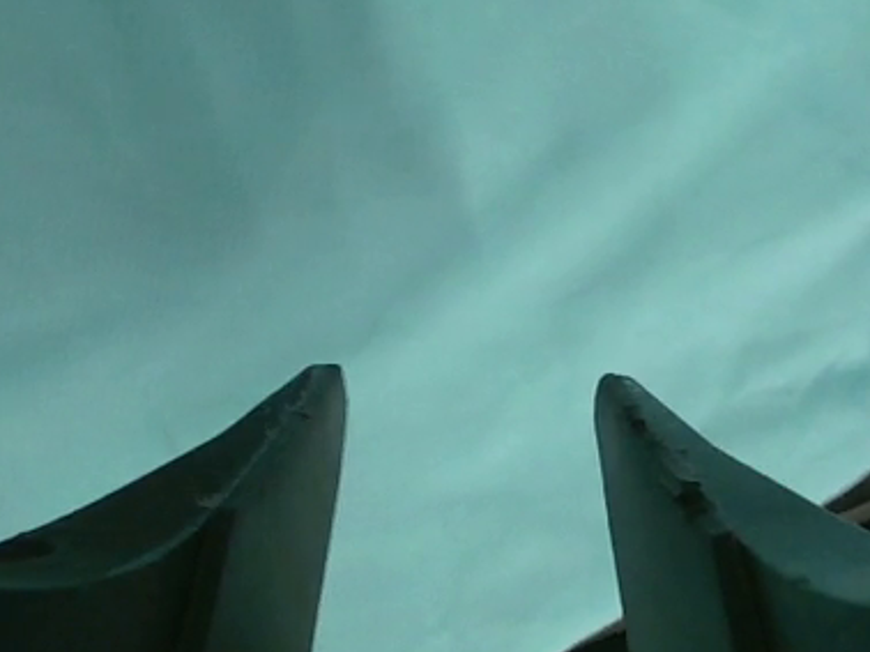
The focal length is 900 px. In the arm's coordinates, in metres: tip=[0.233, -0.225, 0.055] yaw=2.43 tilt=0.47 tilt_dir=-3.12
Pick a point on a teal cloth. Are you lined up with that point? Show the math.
Teal cloth: at (751, 65)
Where the gripper would land: (392, 258)
Gap right in the image: about 0.080 m
Gap up in the image: about 0.034 m
Image right, in the arm's axes = (cos(yaw), sin(yaw)) = (cos(2.43), sin(2.43)) = (-0.757, 0.653)
Image up, in the arm's axes = (-sin(yaw), cos(yaw)) = (-0.653, -0.757)
Move = gap right * image right + gap up * image up = 0.080 * (-0.757, 0.653) + 0.034 * (-0.653, -0.757) = (-0.083, 0.027) m
Target = tip + move = (0.233, -0.225) + (-0.083, 0.027) = (0.150, -0.198) m
Distance to move = sqrt((-0.083)^2 + 0.027^2) = 0.087 m
Lined up (within 0.02 m)? 0.087 >= 0.02, so no
